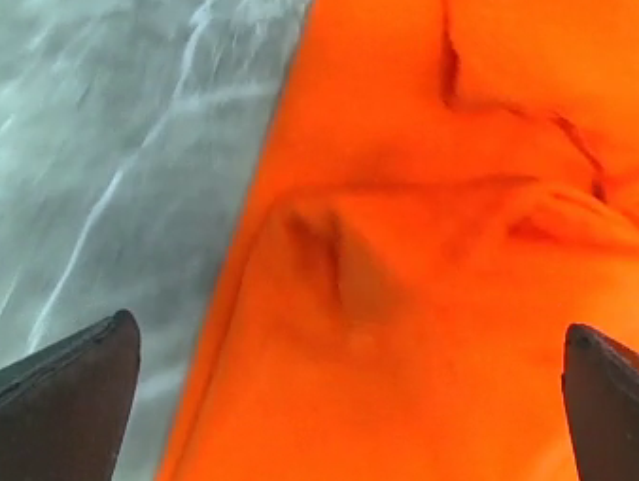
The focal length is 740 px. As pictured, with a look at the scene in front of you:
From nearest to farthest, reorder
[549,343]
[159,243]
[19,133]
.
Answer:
[19,133], [159,243], [549,343]

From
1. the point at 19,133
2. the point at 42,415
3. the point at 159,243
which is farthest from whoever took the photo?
the point at 159,243

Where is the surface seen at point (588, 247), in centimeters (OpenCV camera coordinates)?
(8.4, 0.2, 22.5)

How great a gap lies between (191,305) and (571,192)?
11.5 cm

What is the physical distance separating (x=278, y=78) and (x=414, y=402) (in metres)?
0.108

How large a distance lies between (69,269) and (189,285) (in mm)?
32

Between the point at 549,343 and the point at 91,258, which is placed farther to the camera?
the point at 549,343

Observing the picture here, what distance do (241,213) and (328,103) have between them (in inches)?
1.53

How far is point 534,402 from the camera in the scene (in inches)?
9.66

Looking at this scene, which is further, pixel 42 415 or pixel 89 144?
pixel 89 144

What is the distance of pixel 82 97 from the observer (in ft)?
0.608

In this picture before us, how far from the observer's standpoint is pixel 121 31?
18.4 centimetres

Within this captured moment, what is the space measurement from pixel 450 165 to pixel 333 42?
1.97 inches

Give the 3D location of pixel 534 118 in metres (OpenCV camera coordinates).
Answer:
(0.065, -0.037, 0.221)

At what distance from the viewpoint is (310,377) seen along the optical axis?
220mm

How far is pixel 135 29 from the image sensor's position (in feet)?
0.607

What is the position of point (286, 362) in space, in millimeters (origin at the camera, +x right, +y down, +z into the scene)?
(-9, 36, 217)

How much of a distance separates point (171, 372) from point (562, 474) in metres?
0.143

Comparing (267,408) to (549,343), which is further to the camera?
(549,343)

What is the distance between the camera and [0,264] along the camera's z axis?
0.191 meters

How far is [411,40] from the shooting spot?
206 millimetres

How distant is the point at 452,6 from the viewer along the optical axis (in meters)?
0.204

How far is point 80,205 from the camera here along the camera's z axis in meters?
0.193
